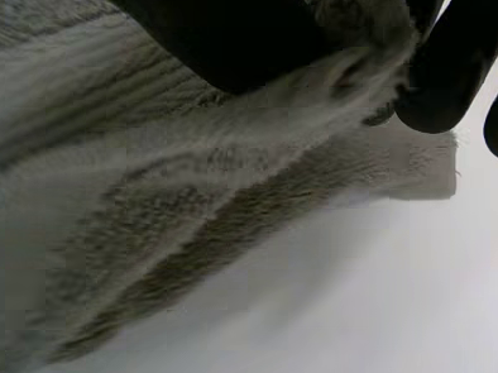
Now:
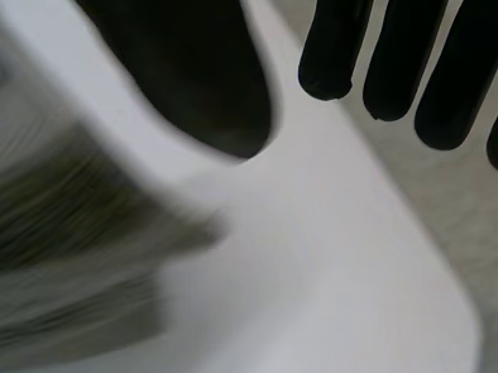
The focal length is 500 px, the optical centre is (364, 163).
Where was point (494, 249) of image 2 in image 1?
out of view
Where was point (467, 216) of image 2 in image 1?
out of view
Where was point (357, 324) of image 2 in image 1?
out of view
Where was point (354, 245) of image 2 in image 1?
out of view
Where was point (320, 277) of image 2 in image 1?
out of view
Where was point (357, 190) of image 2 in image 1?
out of view
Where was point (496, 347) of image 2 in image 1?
out of view
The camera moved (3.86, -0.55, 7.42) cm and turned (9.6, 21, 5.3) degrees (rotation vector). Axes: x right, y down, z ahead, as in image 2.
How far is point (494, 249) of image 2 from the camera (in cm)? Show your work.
Same point in image 1: out of view, so can't triangulate
Depth by eye ≈ 59.6 cm
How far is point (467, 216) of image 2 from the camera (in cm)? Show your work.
Same point in image 1: out of view, so can't triangulate
Depth by eye ≈ 59.7 cm
